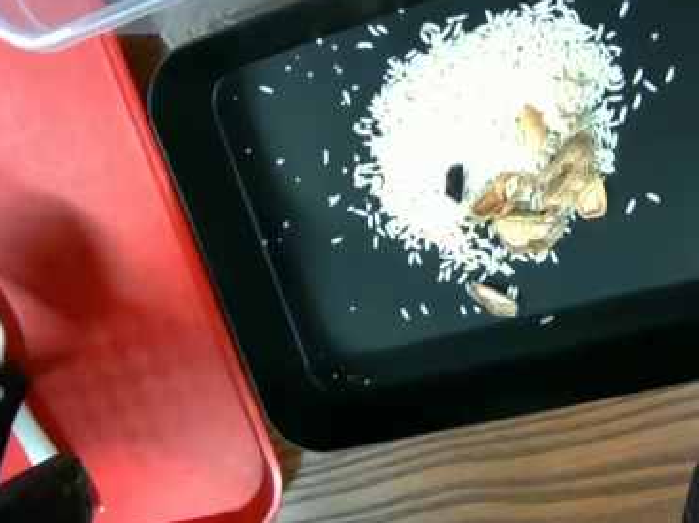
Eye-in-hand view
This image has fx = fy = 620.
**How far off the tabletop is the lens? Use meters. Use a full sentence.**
The camera is 0.28 m above the tabletop.

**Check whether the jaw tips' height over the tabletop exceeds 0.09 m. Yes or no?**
yes

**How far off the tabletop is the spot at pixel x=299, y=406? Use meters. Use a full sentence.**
Measured up from the tabletop, the spot at pixel x=299, y=406 is at 0.02 m.

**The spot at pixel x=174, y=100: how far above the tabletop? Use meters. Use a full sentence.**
Measured up from the tabletop, the spot at pixel x=174, y=100 is at 0.03 m.

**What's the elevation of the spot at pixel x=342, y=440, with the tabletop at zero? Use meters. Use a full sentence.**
Relative to the tabletop, the height of the spot at pixel x=342, y=440 is 0.03 m.

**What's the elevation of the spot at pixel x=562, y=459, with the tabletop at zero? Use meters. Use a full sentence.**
Relative to the tabletop, the height of the spot at pixel x=562, y=459 is 0.00 m.

